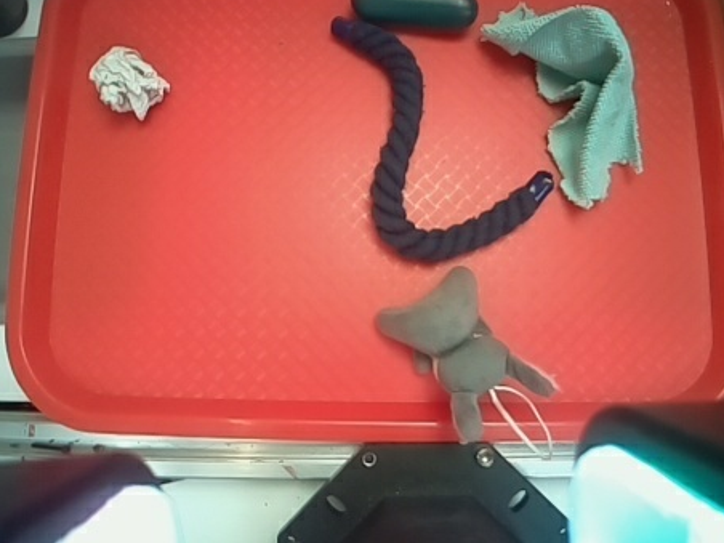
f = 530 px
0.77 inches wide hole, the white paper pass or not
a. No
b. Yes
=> a. No
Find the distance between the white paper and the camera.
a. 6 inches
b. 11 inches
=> b. 11 inches
